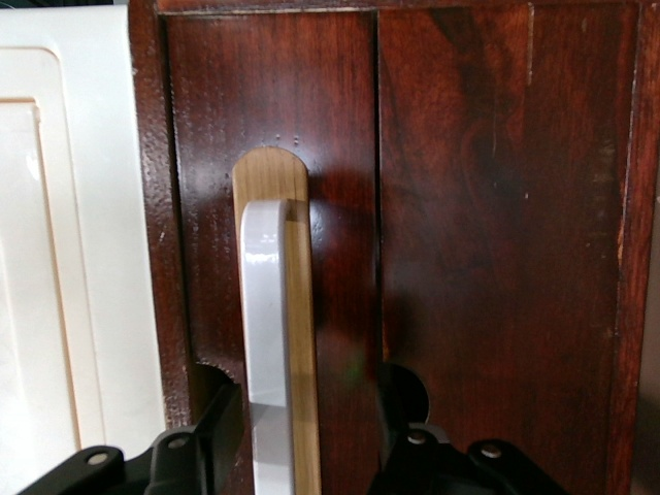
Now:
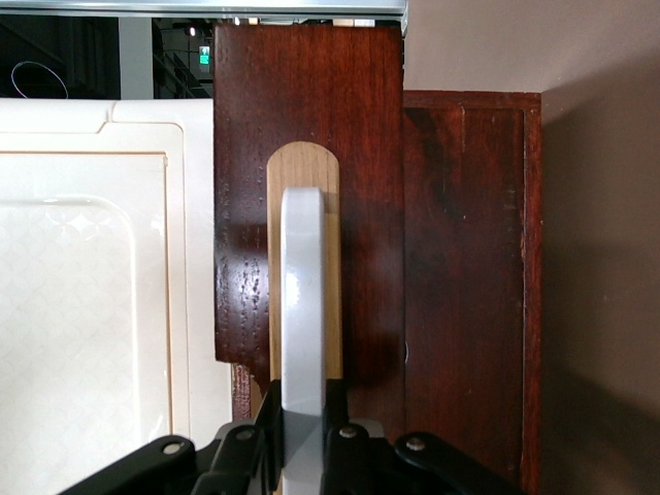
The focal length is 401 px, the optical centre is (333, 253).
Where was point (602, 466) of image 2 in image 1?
out of view
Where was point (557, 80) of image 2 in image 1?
out of view
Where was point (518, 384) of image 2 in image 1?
[599, 449]
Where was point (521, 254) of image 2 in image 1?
[617, 254]
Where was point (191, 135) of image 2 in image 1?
[73, 68]
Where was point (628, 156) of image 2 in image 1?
out of view
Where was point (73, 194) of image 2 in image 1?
out of view
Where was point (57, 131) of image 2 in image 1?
out of view
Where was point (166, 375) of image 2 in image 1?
[74, 438]
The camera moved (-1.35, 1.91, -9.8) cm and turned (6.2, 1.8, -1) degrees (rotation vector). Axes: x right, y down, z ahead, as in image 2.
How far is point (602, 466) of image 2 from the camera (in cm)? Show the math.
In image 1: out of view, so can't triangulate
Estimated depth ≈ 20.8 cm
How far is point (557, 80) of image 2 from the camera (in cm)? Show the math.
In image 1: out of view, so can't triangulate
Estimated depth ≈ 24.1 cm
